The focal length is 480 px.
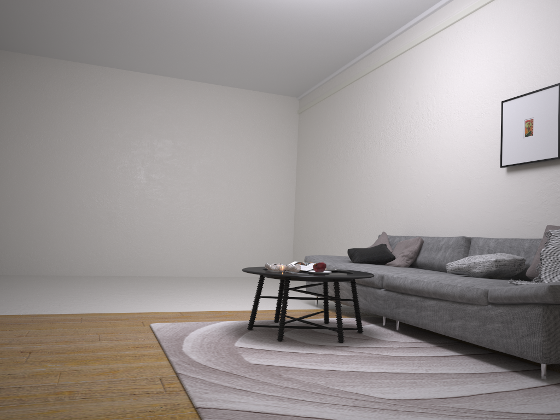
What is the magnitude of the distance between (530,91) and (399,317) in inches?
84.9

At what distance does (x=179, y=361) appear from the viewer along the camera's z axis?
2.51m

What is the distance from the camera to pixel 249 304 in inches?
192

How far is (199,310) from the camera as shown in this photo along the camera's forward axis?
4.35 m

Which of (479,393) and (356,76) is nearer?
(479,393)

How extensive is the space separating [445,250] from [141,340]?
261cm

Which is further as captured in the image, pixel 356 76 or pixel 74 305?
pixel 356 76

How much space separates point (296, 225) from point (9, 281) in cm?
437

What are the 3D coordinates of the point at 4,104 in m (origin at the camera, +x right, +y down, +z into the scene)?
(-4.23, -1.52, 6.95)

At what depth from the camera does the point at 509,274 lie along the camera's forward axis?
335 cm

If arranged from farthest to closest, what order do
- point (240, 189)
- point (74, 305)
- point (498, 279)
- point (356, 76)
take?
point (240, 189) > point (356, 76) > point (74, 305) > point (498, 279)

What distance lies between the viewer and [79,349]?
8.94 feet

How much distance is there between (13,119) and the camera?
6987 mm

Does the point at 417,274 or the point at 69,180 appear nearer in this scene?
the point at 417,274

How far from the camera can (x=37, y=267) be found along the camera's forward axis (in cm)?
703

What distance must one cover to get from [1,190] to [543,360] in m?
7.14

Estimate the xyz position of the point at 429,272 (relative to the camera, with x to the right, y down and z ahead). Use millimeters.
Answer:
(1098, 521, 4101)

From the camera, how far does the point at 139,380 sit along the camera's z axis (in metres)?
2.20

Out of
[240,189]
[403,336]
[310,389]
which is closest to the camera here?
[310,389]

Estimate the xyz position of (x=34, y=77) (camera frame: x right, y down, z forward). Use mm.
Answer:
(-3892, -1954, 7108)

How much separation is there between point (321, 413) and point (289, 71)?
20.5 ft

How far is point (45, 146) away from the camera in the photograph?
7132mm

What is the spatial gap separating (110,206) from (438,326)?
582 centimetres
